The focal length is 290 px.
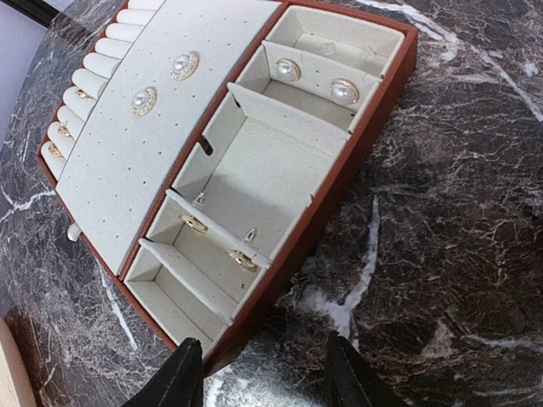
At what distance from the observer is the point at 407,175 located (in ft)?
0.331

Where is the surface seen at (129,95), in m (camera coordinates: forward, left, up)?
(0.139, 0.073, 0.059)

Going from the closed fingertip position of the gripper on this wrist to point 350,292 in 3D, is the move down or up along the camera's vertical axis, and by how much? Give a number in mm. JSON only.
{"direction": "up", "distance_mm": 19}

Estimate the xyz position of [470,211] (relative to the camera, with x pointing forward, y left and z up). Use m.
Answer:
(0.089, -0.077, -0.003)

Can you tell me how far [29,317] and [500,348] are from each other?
33.6cm

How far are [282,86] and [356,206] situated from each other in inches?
2.49

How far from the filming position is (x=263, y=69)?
0.388 feet

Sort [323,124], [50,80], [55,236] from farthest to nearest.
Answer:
1. [50,80]
2. [55,236]
3. [323,124]

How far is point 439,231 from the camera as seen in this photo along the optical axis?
93mm

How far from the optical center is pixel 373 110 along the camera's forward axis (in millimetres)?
88

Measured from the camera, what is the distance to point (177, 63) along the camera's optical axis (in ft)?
0.406

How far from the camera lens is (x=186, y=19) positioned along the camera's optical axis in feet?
0.440

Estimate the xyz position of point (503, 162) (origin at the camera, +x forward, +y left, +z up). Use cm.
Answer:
(8.6, -9.3, 1.6)

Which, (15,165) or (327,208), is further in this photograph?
(15,165)

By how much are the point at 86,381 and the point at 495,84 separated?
29.1 centimetres

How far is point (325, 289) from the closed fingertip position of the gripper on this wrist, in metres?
0.033

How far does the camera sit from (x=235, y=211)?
12.5 cm

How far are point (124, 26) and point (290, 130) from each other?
15.3 cm

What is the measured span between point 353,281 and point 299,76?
8.4 cm

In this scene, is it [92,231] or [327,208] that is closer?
[327,208]

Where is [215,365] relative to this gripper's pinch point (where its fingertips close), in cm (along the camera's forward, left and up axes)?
(0.2, 1.8, -0.8)

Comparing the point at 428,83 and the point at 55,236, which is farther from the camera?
the point at 55,236

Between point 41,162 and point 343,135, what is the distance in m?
0.218

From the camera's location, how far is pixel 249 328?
104 millimetres

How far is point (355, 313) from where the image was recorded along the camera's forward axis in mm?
100

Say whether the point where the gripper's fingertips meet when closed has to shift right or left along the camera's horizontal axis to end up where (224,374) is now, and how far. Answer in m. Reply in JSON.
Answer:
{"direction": "left", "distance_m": 0.018}

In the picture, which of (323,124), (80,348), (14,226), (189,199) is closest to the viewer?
(323,124)
